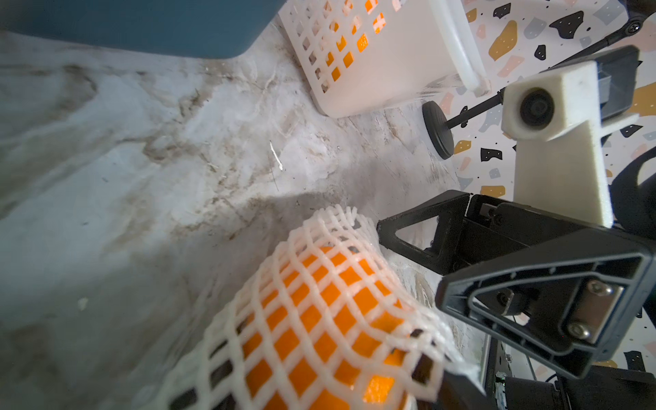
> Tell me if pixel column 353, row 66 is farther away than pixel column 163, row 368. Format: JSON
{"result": true}
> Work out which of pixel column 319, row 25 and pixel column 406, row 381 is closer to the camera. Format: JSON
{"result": "pixel column 406, row 381"}
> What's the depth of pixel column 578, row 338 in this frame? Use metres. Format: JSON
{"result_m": 0.102}
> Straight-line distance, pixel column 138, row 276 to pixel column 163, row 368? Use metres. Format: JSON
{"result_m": 0.032}
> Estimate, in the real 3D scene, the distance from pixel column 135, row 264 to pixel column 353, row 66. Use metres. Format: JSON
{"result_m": 0.149}
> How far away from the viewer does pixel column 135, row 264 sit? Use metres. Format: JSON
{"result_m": 0.085}
